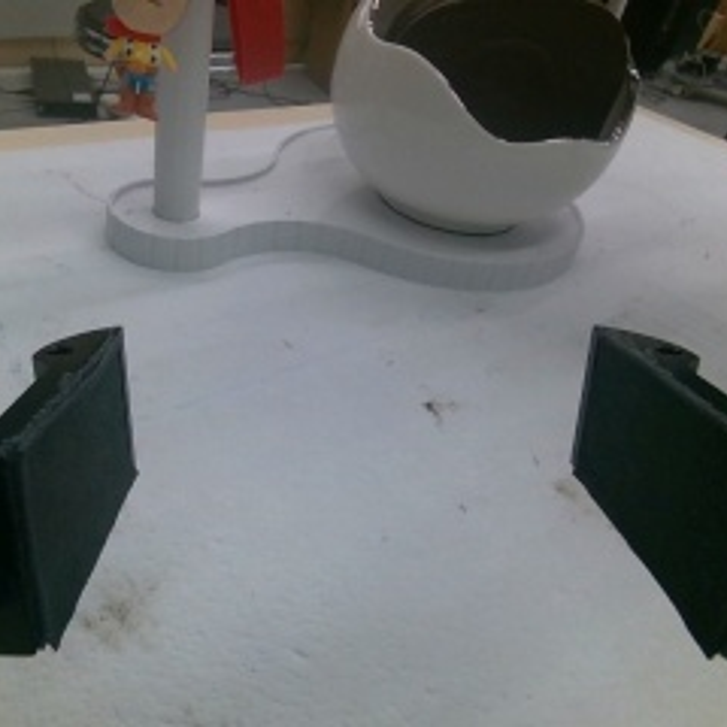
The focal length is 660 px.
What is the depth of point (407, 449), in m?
0.215
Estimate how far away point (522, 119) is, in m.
0.279
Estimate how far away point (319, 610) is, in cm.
16.6
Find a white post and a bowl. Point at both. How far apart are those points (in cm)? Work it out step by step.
White post: at (186, 116), depth ≈ 25.6 cm
Bowl: at (483, 83), depth ≈ 27.7 cm
Gap across the image ≈ 12.4 cm
Depth gap = 27.7 - 25.6 = 2.1 cm
Distance = √(gap across the image² + depth gap²) = √(12.4² + 2.1²) = 12.6 cm
